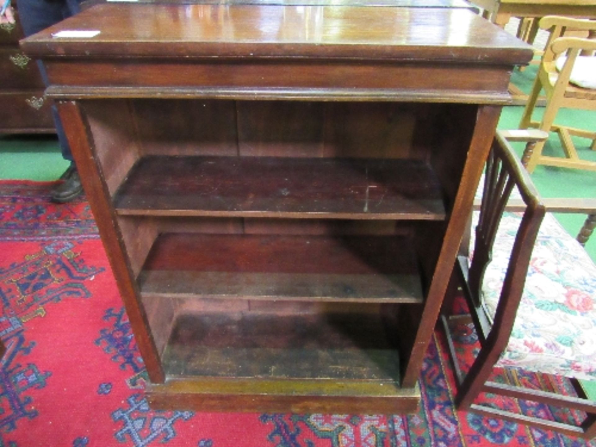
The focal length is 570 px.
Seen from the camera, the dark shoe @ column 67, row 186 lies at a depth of 2.51m.
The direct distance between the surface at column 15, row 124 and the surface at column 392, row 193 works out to 2.23m.
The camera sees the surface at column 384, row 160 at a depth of 1.41m.
